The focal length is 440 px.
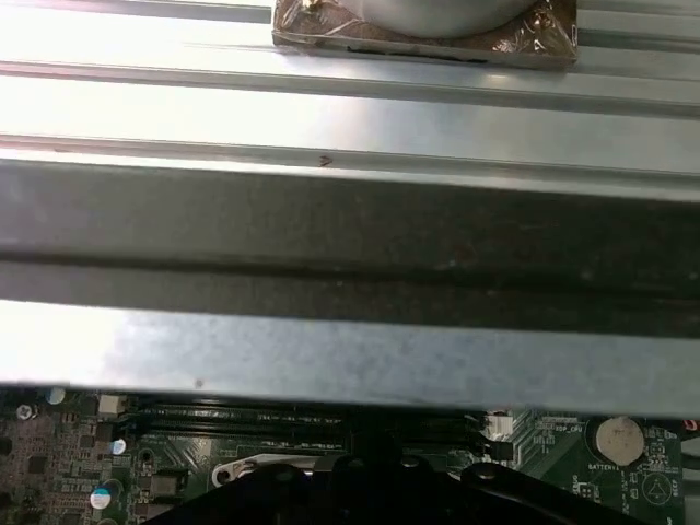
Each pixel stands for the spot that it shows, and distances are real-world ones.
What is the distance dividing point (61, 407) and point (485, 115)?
23.8 cm

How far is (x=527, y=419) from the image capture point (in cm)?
18.0

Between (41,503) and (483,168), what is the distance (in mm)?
244

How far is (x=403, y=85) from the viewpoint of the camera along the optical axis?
22.6 centimetres

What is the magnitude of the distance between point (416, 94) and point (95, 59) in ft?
0.551

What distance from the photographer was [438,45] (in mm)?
220

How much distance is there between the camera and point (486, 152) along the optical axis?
0.222 m

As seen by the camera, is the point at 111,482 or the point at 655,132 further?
the point at 655,132

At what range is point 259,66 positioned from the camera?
0.226m

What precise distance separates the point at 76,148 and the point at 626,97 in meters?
0.287

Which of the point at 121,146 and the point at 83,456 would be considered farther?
the point at 121,146

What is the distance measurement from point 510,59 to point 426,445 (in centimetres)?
19.4

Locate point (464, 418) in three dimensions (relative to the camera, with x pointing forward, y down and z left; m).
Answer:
(0.176, 0.061, -0.048)

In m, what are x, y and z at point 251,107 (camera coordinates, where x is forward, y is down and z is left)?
(0.222, -0.082, 0.049)

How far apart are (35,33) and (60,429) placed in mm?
200

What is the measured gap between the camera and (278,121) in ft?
0.726

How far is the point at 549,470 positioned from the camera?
177mm

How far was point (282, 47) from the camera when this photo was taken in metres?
0.227

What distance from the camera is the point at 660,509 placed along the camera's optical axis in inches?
6.97

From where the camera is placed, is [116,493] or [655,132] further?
[655,132]

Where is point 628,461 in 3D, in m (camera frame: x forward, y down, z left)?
(0.173, 0.078, -0.114)

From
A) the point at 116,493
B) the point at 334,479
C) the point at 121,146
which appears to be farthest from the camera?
the point at 121,146

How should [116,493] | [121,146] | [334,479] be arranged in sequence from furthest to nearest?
[121,146]
[116,493]
[334,479]
